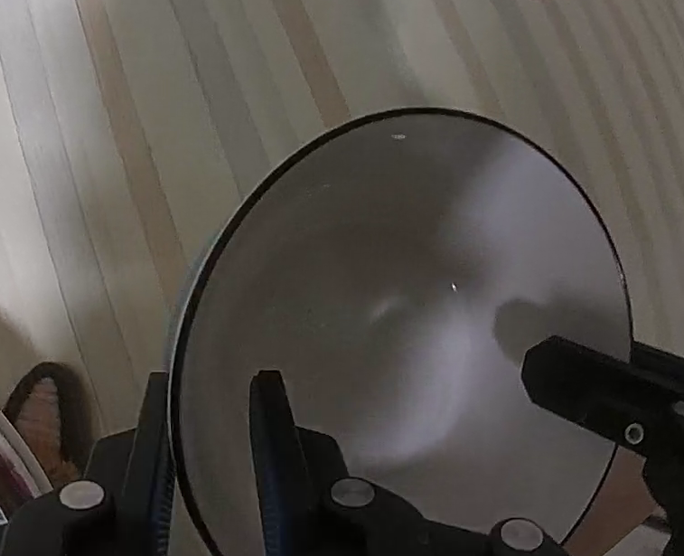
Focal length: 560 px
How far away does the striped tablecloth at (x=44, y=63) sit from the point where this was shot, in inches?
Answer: 7.4 inches
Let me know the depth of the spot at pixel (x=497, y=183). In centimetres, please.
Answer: 14.7 centimetres
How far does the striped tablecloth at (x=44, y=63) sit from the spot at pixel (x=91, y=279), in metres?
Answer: 0.092 metres
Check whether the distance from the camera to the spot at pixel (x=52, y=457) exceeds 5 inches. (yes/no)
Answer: Yes
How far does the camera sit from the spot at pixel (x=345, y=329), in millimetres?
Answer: 162 millimetres
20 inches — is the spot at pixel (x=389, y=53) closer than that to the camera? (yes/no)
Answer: Yes
